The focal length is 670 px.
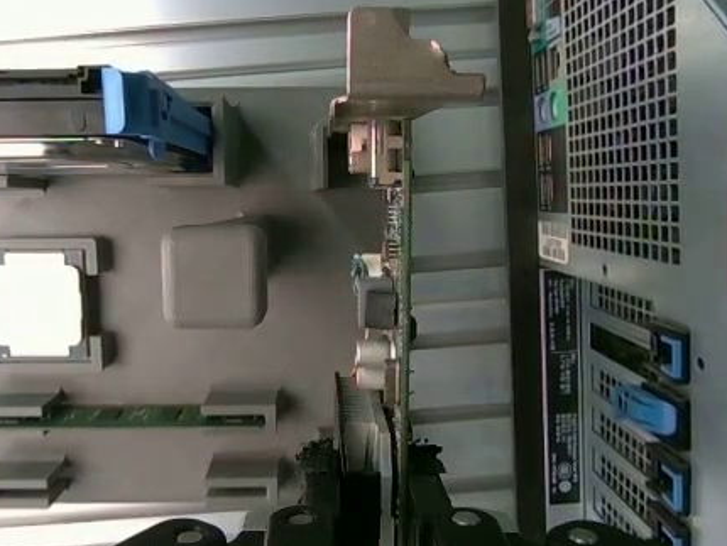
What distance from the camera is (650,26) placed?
20.5 cm

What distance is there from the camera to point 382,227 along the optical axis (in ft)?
1.078

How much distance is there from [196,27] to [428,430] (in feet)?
0.758

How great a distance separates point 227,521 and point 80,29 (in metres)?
0.258

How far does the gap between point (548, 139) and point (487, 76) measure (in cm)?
5.0

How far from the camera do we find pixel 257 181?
1.061 feet

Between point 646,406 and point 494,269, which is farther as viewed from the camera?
point 494,269

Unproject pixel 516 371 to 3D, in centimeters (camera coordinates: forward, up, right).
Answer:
(32.9, -4.8, 7.5)

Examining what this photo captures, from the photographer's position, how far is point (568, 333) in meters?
0.325

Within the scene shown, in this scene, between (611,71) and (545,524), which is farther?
(545,524)

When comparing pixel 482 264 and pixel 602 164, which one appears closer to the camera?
pixel 602 164

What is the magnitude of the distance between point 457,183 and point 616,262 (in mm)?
110

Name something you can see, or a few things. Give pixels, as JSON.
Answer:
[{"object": "gpu", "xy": [386, 286]}, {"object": "folded silver bracket", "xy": [396, 65]}]

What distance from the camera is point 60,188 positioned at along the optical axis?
32.0 cm

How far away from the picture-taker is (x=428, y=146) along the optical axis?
12.91 inches

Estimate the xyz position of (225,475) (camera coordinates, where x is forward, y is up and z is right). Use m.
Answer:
(0.322, -0.099, -0.067)

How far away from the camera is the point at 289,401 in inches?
13.27

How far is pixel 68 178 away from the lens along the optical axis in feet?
1.047
